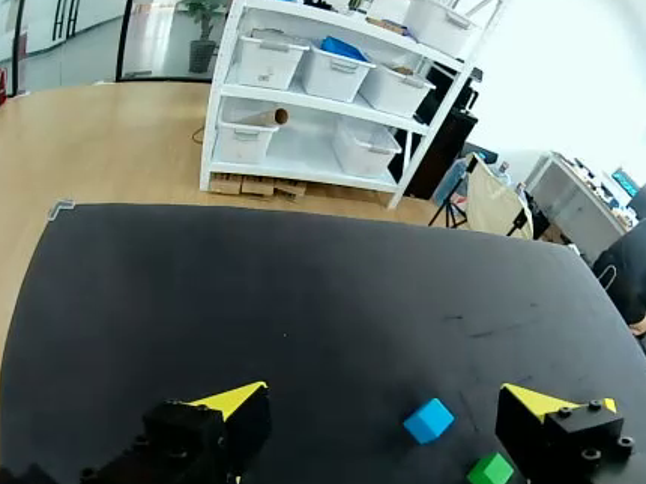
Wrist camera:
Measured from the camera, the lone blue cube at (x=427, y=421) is 9.4 inches away.
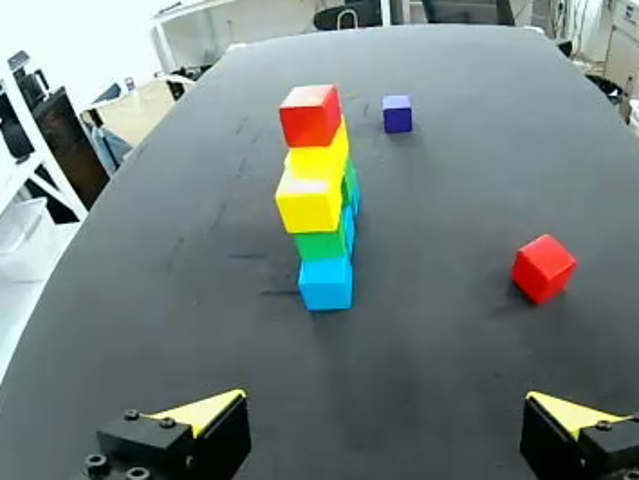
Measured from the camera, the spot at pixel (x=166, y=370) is 9.9 inches away.
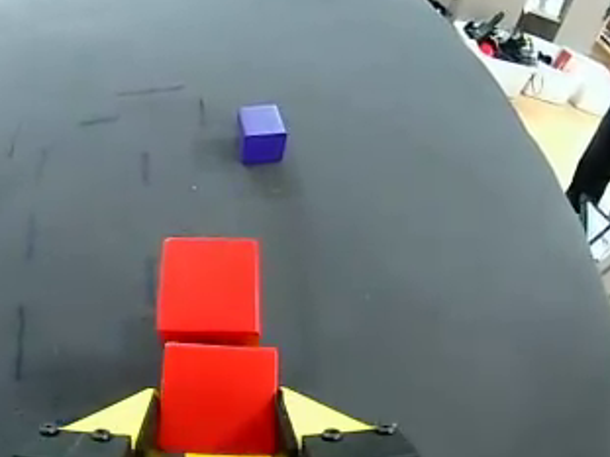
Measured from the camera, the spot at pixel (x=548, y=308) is 11.1 inches away.
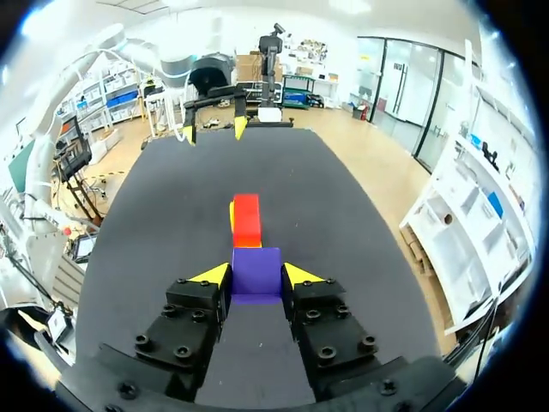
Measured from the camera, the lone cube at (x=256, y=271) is 4.1 inches away.
